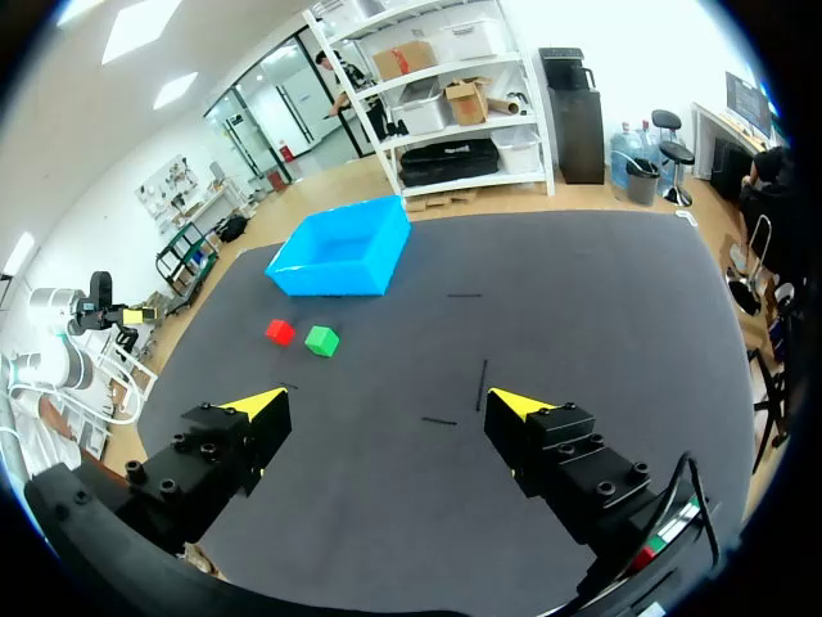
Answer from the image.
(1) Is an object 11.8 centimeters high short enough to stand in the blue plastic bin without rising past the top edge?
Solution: no
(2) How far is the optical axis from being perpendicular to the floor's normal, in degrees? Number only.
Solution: 47
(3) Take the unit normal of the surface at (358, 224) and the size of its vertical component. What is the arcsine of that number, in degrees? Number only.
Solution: 4
